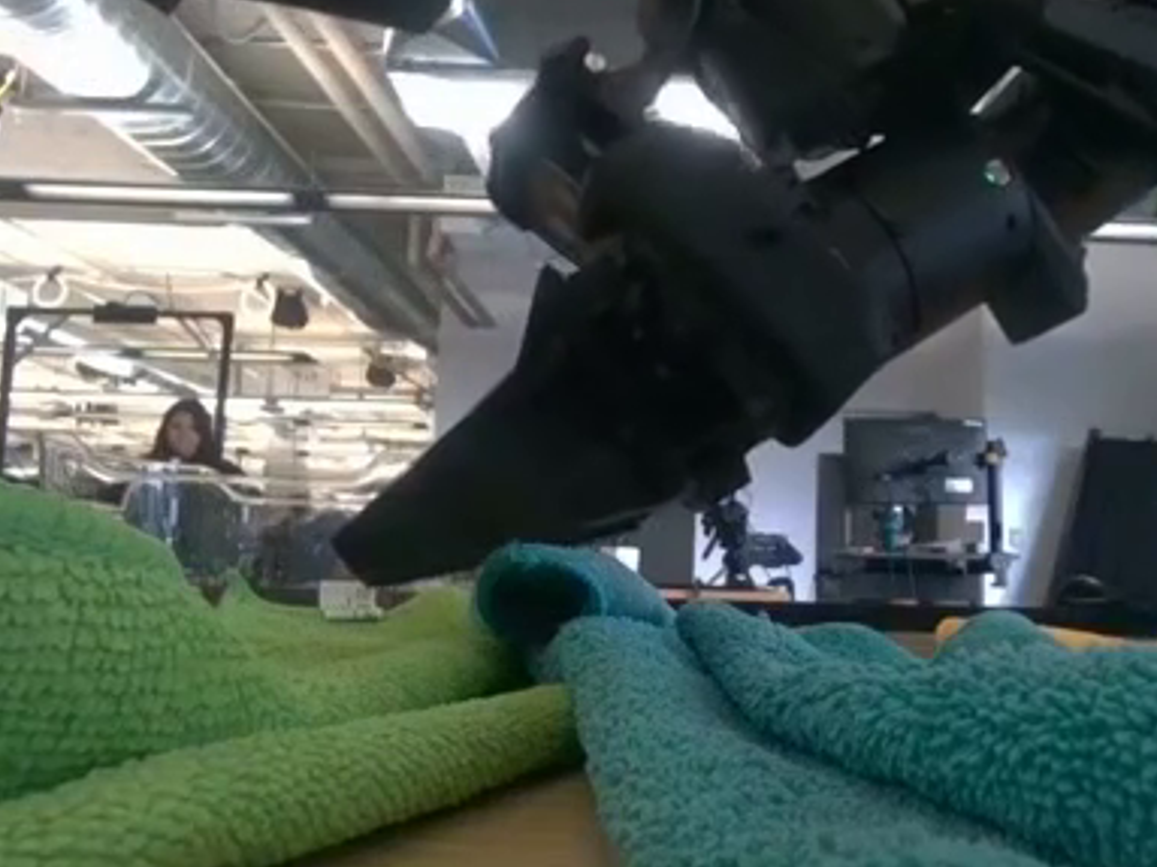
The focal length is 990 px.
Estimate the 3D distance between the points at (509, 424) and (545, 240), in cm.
8.4
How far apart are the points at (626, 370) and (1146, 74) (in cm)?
16.7
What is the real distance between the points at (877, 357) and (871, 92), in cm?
7.9
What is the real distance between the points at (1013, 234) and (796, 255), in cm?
12.2
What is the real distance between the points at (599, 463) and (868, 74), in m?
0.134
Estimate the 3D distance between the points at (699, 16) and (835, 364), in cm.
15.2
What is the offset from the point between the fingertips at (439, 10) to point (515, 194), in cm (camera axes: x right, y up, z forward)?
4.3, -8.8, -7.7
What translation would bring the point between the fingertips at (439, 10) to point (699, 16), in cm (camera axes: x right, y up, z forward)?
9.4, -3.7, -7.4
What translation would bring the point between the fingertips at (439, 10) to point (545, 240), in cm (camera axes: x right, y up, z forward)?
4.9, -9.8, -6.6
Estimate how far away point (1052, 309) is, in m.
0.290
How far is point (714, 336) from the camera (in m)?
0.172
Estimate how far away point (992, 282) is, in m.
0.283
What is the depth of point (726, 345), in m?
0.173
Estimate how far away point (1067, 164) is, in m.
0.286
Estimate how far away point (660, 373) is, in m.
0.213
